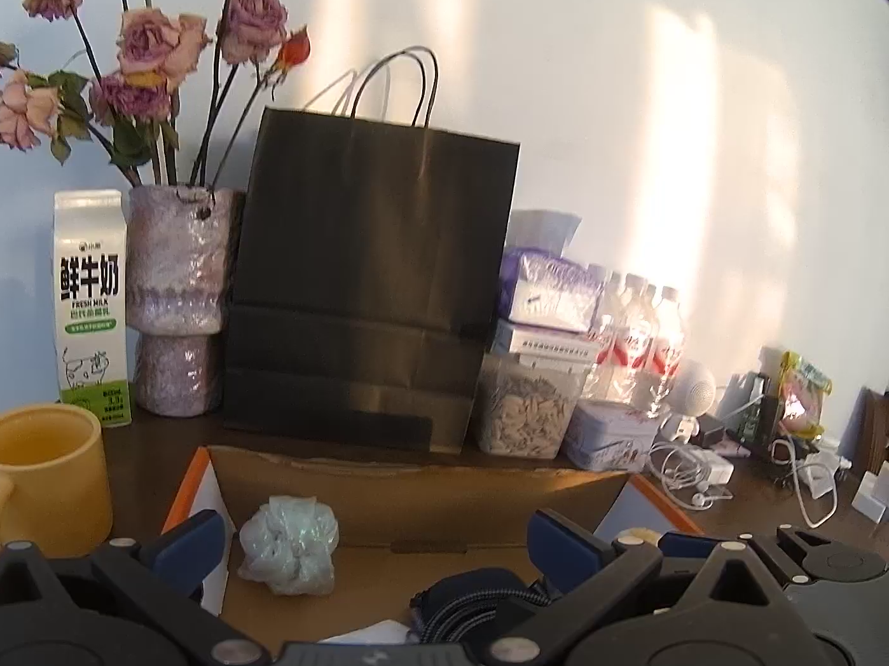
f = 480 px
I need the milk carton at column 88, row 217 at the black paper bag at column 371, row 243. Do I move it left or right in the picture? Right
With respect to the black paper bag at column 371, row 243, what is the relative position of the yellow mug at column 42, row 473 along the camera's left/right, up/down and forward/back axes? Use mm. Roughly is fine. Left by 188 millimeters, down by 190 millimeters, back by 213 millimeters
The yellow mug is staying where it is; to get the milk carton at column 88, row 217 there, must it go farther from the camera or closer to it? Closer
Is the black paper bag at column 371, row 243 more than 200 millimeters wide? Yes
